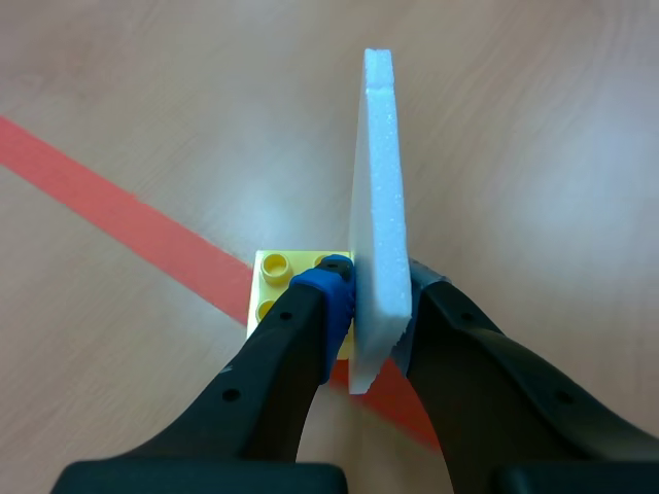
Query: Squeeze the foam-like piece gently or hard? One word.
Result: Gently
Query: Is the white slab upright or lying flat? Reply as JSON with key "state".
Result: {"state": "upright"}
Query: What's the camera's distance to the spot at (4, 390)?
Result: approximately 13.9 cm
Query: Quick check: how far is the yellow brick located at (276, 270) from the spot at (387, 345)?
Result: approximately 6.1 cm
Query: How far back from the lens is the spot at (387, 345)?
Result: approximately 8.9 cm
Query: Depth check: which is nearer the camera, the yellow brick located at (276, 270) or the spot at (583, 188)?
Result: the yellow brick located at (276, 270)
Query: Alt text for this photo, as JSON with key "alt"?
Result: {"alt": "A black gripper holds a white foam-like slab above a yellow studded brick, with a red stripe across a wood-grain surface."}
